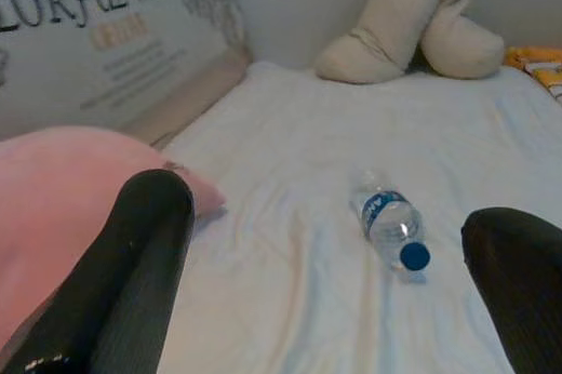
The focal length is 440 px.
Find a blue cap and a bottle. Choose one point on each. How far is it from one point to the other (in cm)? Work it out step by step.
Blue cap: at (415, 256), depth: about 44.9 cm
Bottle: at (389, 221), depth: about 49.0 cm
Difference in the image plane: about 3.8 cm
Depth difference = 49.0 - 44.9 = 4.1 cm
Total distance = sqrt(difference in the image plane^2 + depth difference^2) = sqrt(3.8^2 + 4.1^2) = 5.6 cm
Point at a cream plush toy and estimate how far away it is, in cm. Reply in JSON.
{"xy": [418, 2], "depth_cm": 107.2}
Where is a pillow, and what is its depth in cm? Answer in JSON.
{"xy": [29, 199], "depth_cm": 38.9}
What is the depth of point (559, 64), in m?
1.11
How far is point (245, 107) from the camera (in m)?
1.01
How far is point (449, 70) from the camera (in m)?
1.10
